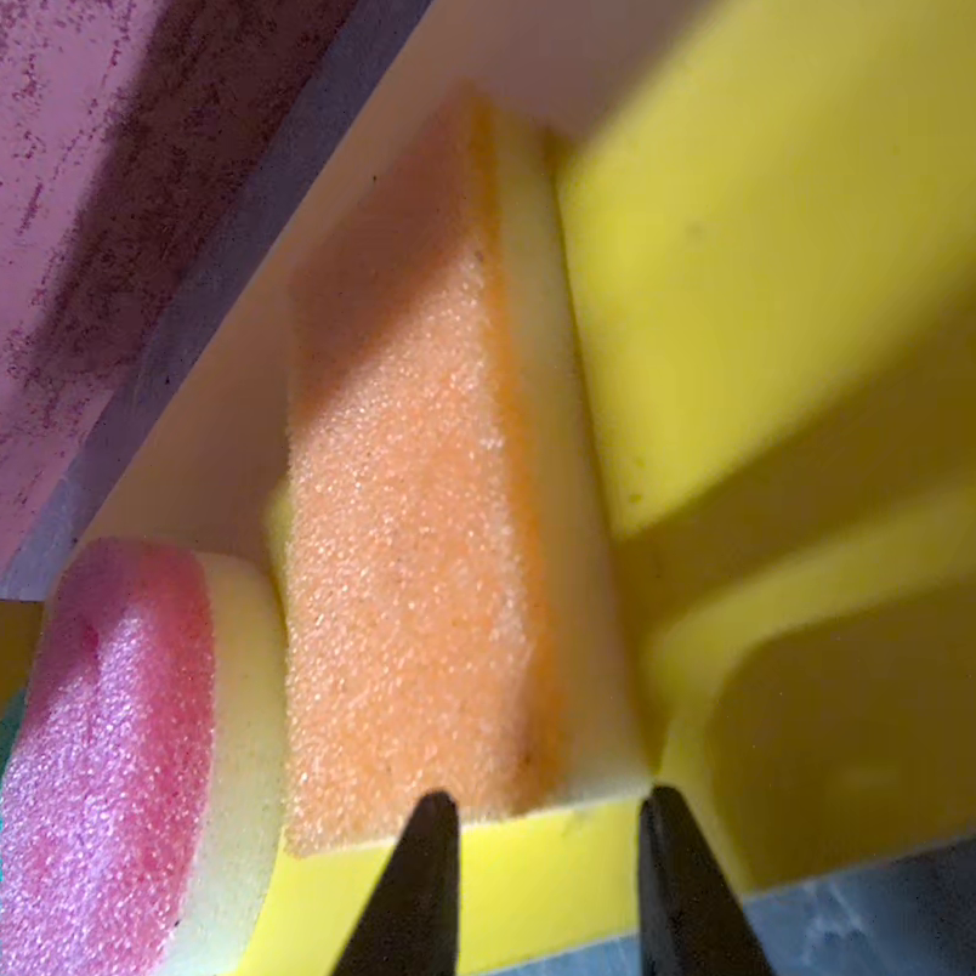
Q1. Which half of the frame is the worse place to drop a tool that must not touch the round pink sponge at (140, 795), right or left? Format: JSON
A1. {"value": "left"}

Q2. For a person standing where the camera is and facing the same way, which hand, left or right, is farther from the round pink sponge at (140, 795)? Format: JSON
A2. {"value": "right"}

